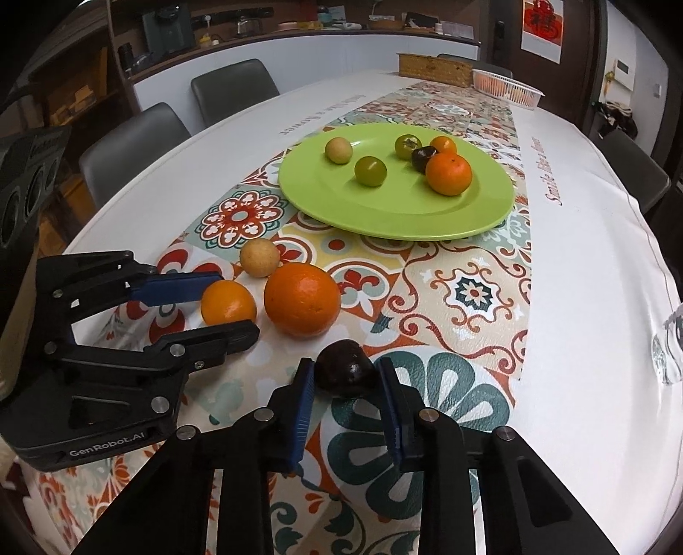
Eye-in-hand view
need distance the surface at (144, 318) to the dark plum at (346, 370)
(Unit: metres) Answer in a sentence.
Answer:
I'd say 0.161m.
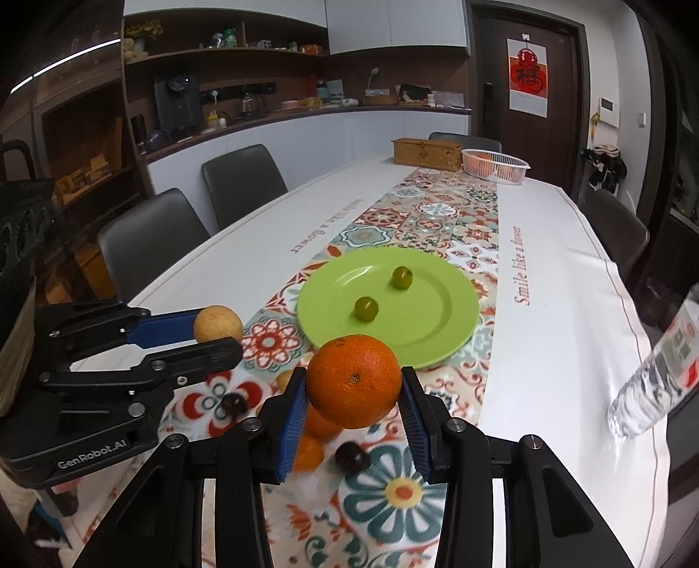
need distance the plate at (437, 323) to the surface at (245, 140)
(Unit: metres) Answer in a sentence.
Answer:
I'd say 1.225m.
